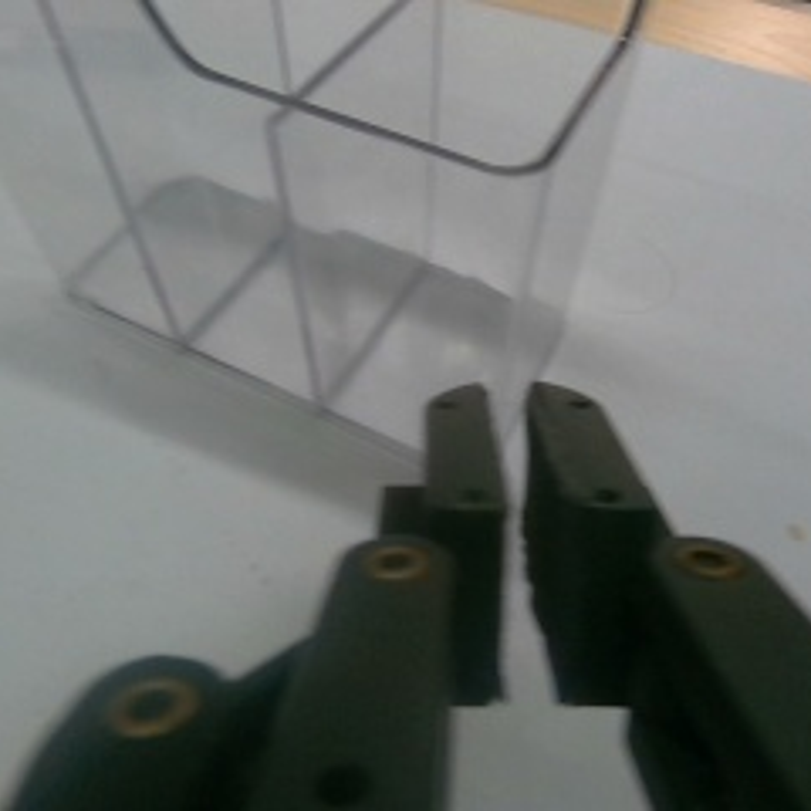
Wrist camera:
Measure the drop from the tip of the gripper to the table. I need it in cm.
5.4 centimeters
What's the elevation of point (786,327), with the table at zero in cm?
0.0 centimeters
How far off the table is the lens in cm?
15.0 centimeters
